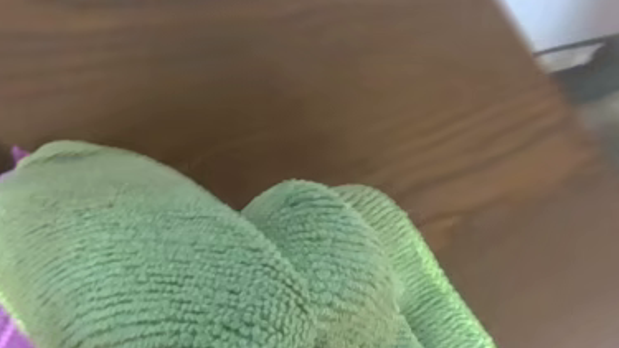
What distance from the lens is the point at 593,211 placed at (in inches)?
17.63

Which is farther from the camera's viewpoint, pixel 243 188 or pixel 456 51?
pixel 456 51

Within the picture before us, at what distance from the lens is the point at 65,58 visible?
1.198 ft

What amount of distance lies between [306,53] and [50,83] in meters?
0.193

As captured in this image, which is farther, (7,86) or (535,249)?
(535,249)

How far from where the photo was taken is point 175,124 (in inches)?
14.53

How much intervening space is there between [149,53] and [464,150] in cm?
25.4

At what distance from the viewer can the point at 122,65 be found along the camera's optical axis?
0.377 meters

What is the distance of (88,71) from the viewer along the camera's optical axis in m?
0.367

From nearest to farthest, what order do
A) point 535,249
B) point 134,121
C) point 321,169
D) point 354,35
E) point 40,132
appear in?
point 40,132 → point 134,121 → point 321,169 → point 535,249 → point 354,35

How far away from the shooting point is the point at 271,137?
388 millimetres

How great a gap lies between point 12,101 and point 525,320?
38.4 cm

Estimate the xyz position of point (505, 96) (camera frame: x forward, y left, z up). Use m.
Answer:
(0.473, -0.165, 0.066)

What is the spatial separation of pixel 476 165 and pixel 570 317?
128mm

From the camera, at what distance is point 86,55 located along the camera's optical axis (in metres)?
0.372

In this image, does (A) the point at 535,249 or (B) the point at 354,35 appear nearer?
(A) the point at 535,249

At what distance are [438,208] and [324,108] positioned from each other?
113mm

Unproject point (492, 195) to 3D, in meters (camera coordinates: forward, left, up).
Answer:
(0.424, -0.139, -0.017)

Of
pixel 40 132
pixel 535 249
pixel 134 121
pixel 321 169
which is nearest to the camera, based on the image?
pixel 40 132

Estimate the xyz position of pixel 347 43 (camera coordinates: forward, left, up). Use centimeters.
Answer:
(44.6, -3.0, 10.7)

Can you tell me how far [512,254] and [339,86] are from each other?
0.593ft

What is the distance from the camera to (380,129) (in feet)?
1.376

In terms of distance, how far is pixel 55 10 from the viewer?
1.243 ft
